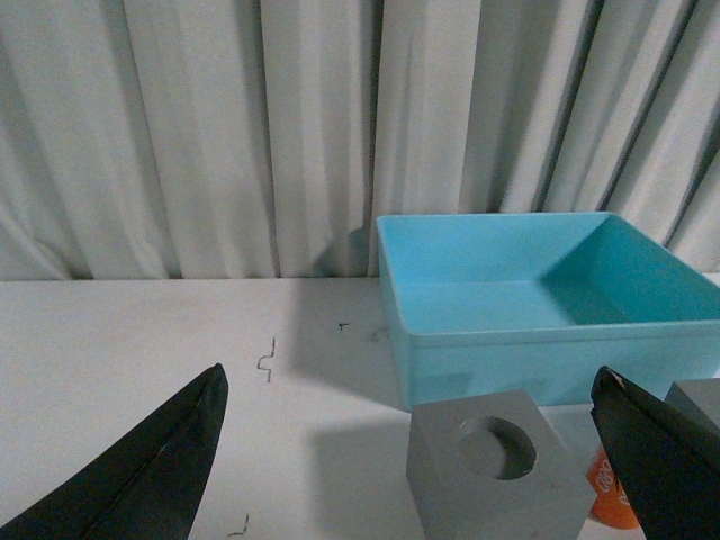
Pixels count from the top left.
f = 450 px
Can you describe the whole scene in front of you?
My two dark gripper fingers reach in from the bottom of the view over a white table with a few small dark marks on it. On the right side are an open light blue bin, a grey block with a round hole in it, a partly hidden orange-red object and the edge of another grey item. Pale grey curtains hang across the background.

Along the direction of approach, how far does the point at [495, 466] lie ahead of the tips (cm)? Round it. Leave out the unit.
12

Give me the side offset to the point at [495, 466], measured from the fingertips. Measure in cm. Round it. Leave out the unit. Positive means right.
8

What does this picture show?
It shows a light blue open bin on a white table, with a grey block with a round hole, part of another grey object and an orange-red item in front of it, and pale curtains behind.

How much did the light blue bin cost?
I can't tell its price from the photo.

